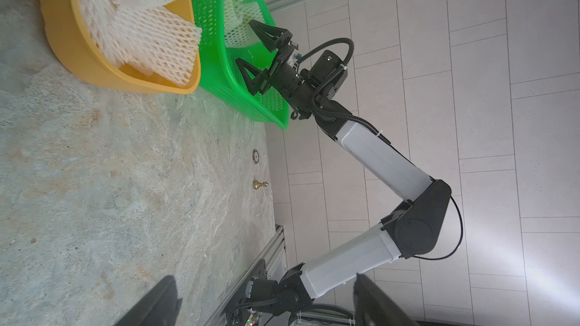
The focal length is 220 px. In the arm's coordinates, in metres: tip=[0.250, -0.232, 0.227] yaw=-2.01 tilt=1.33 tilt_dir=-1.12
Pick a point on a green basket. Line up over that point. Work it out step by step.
Green basket: at (222, 79)
Spot straight below the gripper: (3, 269)
Error right in the picture ~ 0.146 m
Error up in the picture ~ 0.255 m
Picture right, in the arm's axes = (cos(yaw), sin(yaw)) = (cos(-2.01), sin(-2.01)) = (-0.425, -0.905)
Picture up, in the arm's axes = (-sin(yaw), cos(yaw)) = (0.905, -0.425)
Move = error right * picture right + error up * picture up = 0.146 * (-0.425, -0.905) + 0.255 * (0.905, -0.425) = (0.169, -0.241) m
Target = tip + move = (0.250, -0.232) + (0.169, -0.241) = (0.419, -0.473) m
Length of the move = sqrt(0.169**2 + (-0.241)**2) = 0.294 m
Lined up already (within 0.02 m)? 0.294 >= 0.02, so no
